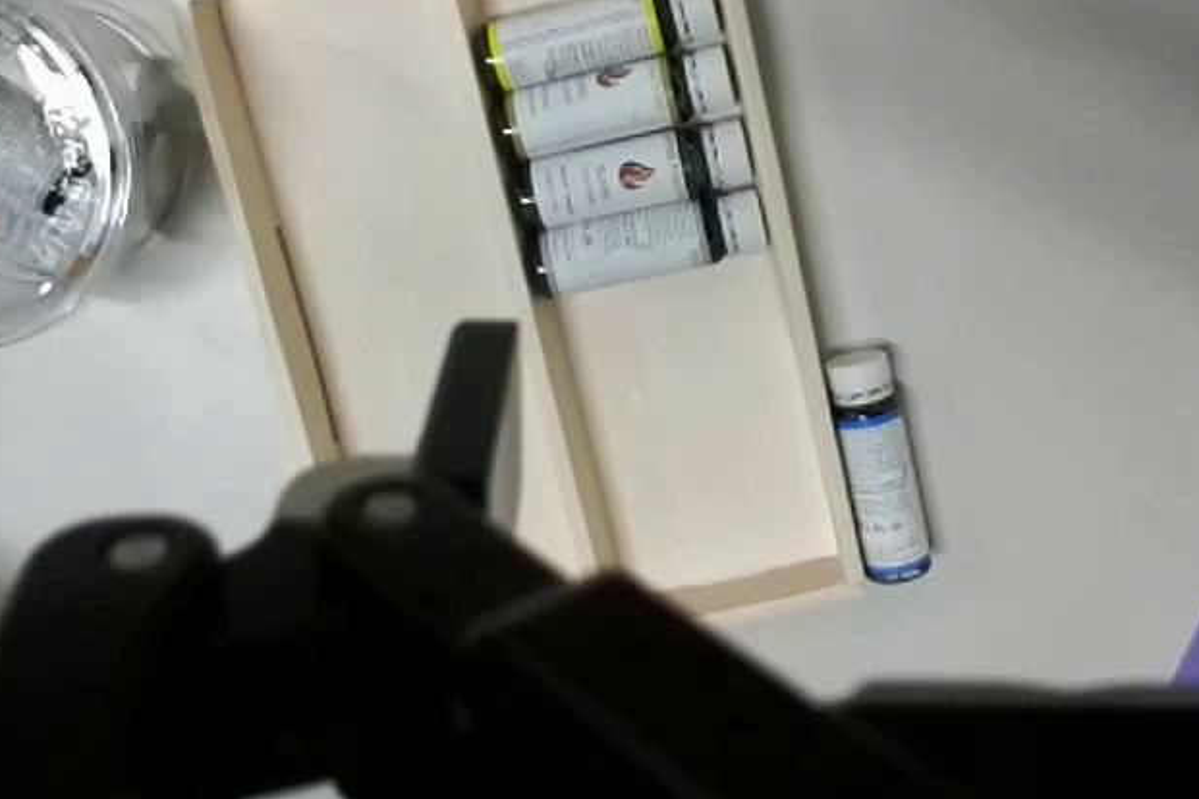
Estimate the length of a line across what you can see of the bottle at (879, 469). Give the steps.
Actual size ≈ 8.7 cm
Edge pixels: (855, 349), (902, 582)
Apparent size = √((902 − 855)² + (582 − 349)²) = 238 px
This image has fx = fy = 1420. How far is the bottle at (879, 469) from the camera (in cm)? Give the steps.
Distance from the camera = focal length × actual size ÷ apparent size = 1420 × 8.7 ÷ 238 = 51.9 cm
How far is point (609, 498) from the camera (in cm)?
51.2
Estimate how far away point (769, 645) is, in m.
0.519
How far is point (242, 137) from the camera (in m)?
0.486
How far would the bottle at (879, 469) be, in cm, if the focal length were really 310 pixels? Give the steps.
Distance from the camera = focal length × actual size ÷ apparent size = 310 × 8.7 ÷ 238 = 11.3 cm
